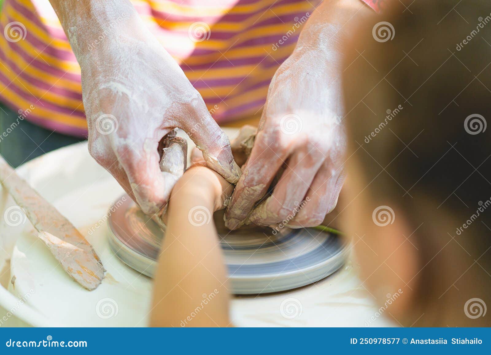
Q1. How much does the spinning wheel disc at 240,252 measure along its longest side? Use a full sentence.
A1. The estimate for the length of the spinning wheel disc at 240,252 is 24.5 centimeters.

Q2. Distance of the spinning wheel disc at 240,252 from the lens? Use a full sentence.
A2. The camera sees the spinning wheel disc at 240,252 at a depth of 53.7 centimeters.

